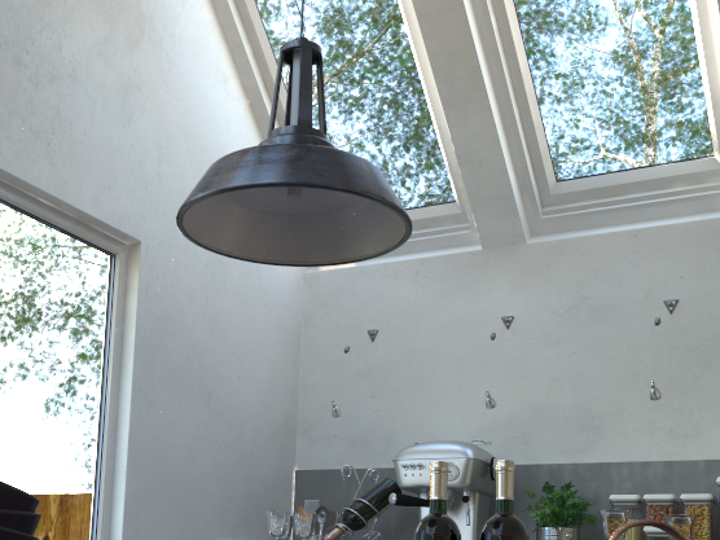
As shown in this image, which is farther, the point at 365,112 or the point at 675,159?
the point at 365,112

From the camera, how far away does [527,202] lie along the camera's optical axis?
4.68 metres

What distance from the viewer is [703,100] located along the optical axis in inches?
172

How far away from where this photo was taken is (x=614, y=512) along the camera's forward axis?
3.67 meters

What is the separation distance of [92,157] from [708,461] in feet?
7.76

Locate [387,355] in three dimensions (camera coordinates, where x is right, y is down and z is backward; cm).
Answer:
(11, 36, -479)

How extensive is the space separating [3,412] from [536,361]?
2.10 m

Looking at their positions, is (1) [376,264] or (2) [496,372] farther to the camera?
(1) [376,264]

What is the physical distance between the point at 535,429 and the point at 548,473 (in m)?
0.18

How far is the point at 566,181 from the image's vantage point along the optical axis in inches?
184

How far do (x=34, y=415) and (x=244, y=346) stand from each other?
1.22 meters

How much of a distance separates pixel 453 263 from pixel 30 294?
1.88 metres

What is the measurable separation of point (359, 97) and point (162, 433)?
165 cm

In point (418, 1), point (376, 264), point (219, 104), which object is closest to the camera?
point (418, 1)

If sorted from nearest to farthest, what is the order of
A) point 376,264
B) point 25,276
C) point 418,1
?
point 25,276, point 418,1, point 376,264

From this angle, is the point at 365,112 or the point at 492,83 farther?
the point at 365,112

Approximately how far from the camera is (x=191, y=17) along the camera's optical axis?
4.51m

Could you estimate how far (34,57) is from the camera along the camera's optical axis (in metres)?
3.64

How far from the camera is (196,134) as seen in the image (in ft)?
14.6

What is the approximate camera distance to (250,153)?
78.0 inches

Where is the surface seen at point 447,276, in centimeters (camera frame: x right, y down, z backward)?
(35, 3, -478)

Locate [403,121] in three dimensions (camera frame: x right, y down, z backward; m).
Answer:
(0.17, -0.59, -4.78)

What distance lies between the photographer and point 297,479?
4794mm
